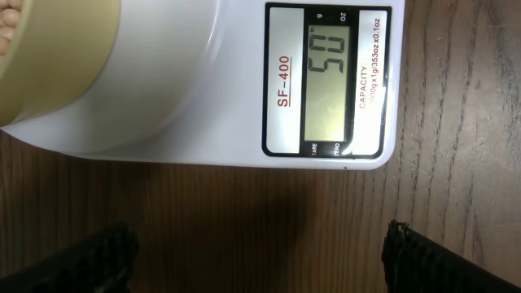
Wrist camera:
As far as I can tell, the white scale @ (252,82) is 0.12 metres from the camera.
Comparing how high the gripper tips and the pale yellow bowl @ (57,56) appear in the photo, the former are lower.
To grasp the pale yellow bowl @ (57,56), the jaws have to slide left.
